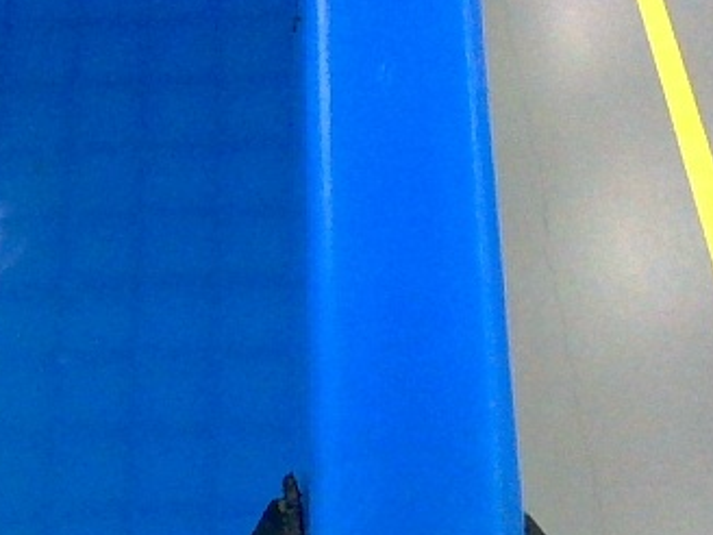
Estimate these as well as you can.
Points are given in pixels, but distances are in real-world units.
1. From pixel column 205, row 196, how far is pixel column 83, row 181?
35 millimeters
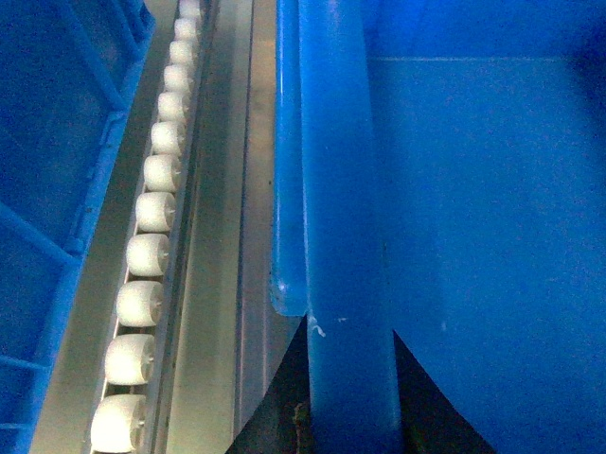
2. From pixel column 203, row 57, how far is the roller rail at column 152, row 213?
212 millimeters
